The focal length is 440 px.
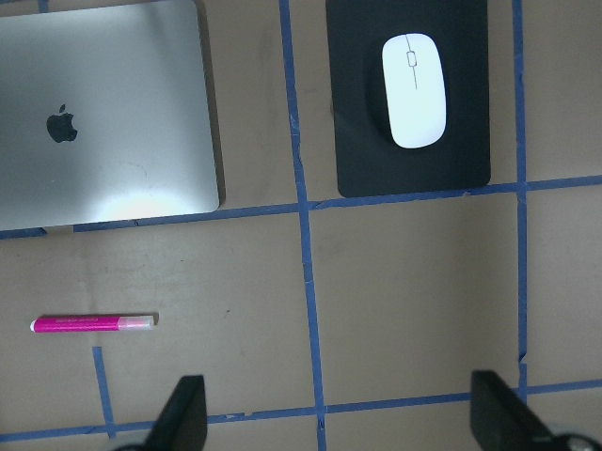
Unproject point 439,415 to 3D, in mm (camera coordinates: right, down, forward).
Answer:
(162, 225, 517)

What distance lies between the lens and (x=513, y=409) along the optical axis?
0.118m

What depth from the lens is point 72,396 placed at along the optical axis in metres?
0.507

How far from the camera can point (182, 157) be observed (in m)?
0.458

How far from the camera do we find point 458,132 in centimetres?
46.6

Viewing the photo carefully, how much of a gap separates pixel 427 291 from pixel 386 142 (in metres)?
0.174

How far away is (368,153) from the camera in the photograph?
18.41 inches

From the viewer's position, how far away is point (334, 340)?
1.642ft

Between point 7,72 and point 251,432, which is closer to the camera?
point 7,72

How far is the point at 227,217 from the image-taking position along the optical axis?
476 mm

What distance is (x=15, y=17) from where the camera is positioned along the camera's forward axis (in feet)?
1.428

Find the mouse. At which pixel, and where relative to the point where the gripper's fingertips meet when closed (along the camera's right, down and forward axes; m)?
(414,91), offset (0.099, -0.191, 0.276)

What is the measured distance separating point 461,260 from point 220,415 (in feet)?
1.084

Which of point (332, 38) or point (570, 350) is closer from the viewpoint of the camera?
point (332, 38)

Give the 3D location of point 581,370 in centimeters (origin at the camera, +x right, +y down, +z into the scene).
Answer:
(32.7, 17.1, 51.0)

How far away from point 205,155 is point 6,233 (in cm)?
23.8

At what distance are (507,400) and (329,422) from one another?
435 mm
